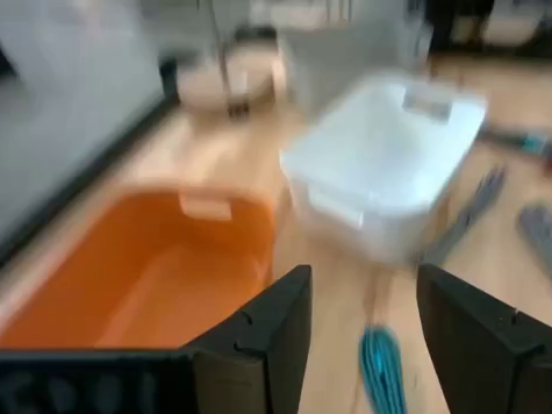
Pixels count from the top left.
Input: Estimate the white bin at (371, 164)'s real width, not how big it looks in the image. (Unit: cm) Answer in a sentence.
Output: The width of the white bin at (371, 164) is 13 cm.
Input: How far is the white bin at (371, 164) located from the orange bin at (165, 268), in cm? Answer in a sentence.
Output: As the crow flies, the white bin at (371, 164) to the orange bin at (165, 268) is 22 cm.
